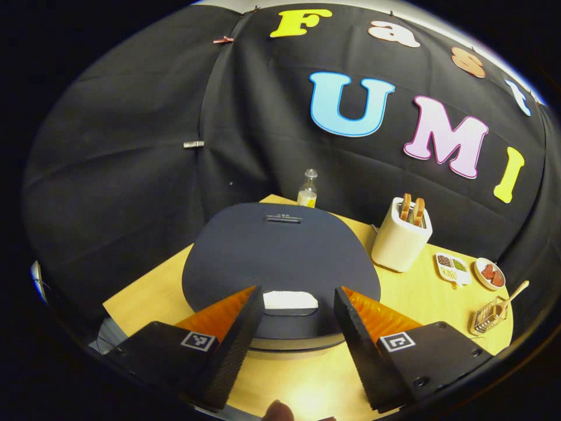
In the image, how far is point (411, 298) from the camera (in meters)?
0.343

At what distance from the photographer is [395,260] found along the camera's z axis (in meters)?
0.432

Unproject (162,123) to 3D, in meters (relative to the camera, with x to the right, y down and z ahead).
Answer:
(-0.528, -0.429, 0.620)

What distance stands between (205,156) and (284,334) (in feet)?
3.069

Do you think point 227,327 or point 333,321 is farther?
point 333,321

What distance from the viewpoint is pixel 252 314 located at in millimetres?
112

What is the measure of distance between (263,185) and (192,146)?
421 mm

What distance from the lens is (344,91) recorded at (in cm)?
55.3

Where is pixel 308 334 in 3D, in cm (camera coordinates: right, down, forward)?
(2.1, 12.0, 12.6)

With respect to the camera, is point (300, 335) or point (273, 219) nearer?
point (300, 335)

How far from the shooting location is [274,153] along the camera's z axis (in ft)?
2.555

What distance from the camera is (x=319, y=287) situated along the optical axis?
173mm

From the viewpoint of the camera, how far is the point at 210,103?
2.459 ft

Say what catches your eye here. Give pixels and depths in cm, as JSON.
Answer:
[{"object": "white button", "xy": [289, 300], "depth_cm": 15.7}, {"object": "dark rice cooker", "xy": [280, 257], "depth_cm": 21.3}]

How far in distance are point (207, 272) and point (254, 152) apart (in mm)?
740

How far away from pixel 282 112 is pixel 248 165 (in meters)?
0.322

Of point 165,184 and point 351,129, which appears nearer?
point 351,129

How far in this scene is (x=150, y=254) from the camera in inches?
29.39
